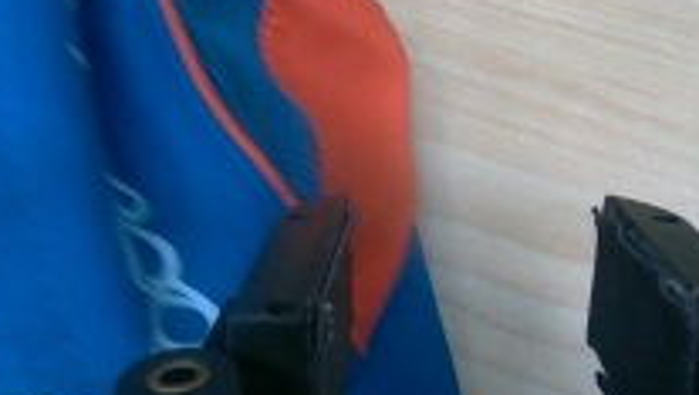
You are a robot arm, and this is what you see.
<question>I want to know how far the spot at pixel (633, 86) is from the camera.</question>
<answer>Approx. 190 millimetres</answer>
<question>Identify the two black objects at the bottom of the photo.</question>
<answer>Gripper fingers</answer>
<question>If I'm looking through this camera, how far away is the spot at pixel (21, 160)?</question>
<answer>Approx. 89 millimetres</answer>
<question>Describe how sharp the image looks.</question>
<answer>Slightly blurry and low resolution</answer>
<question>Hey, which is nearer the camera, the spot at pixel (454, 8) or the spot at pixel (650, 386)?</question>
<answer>The spot at pixel (650, 386)</answer>
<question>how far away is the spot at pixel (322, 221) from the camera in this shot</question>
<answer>Approx. 102 millimetres</answer>
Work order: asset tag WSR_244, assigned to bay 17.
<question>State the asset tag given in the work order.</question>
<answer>The asset tag in the work order is WSR_244.</answer>
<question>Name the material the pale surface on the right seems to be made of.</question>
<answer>Light-coloured wood</answer>
